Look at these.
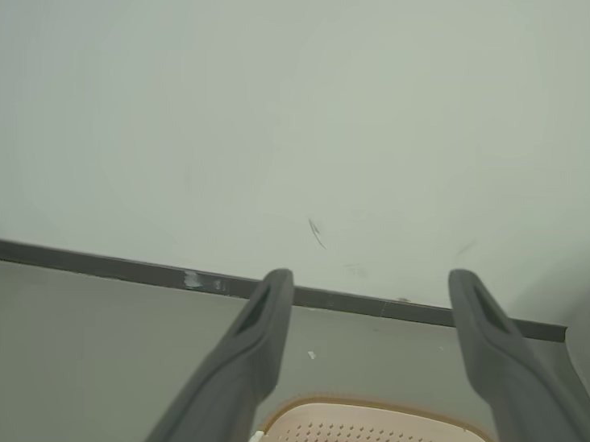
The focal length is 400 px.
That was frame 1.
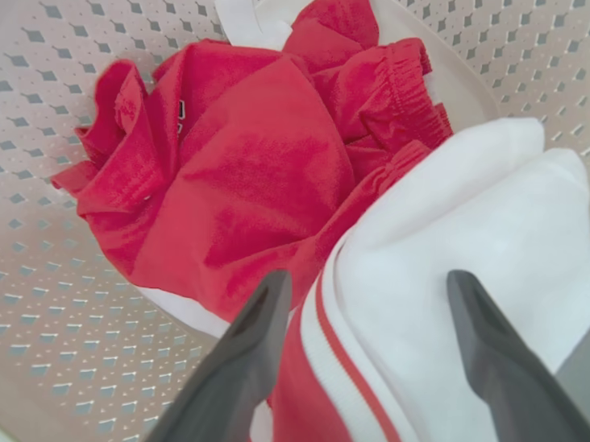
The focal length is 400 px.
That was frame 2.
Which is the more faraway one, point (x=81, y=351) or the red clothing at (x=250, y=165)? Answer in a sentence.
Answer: Comparing how far point (x=81, y=351) and the red clothing at (x=250, y=165) are from the camera, the farther is point (x=81, y=351).
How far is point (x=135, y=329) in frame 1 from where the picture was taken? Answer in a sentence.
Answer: Relative to the camera, point (x=135, y=329) in frame 1 sits at a depth of 0.676 m.
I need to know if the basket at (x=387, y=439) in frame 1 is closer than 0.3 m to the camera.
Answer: No.
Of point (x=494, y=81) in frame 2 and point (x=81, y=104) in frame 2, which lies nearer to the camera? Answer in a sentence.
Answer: Of the two, point (x=494, y=81) in frame 2 and point (x=81, y=104) in frame 2, the one nearest the camera is point (x=494, y=81) in frame 2.
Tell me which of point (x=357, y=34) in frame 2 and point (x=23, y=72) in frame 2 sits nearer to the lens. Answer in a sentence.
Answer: Measured from the camera, the closer of point (x=357, y=34) in frame 2 and point (x=23, y=72) in frame 2 is point (x=23, y=72) in frame 2.
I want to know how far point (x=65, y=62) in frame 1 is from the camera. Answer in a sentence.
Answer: The z-distance from the camera to point (x=65, y=62) in frame 1 is 0.566 m.
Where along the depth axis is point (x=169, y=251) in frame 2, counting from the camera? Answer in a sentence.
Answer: The distance between the lens and point (x=169, y=251) in frame 2 is 0.196 m.
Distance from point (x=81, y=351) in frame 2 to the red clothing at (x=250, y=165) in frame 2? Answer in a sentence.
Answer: The straight-line distance between the red clothing at (x=250, y=165) in frame 2 and point (x=81, y=351) in frame 2 is 0.140 m.
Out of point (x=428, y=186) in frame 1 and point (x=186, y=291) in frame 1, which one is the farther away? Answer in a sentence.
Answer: Seen from the camera, of point (x=428, y=186) in frame 1 and point (x=186, y=291) in frame 1 the further one is point (x=186, y=291) in frame 1.
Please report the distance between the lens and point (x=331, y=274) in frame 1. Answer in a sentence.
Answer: The estimated depth of point (x=331, y=274) in frame 1 from the camera is 0.706 m.
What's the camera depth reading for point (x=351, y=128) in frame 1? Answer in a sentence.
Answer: The estimated depth of point (x=351, y=128) in frame 1 from the camera is 0.551 m.
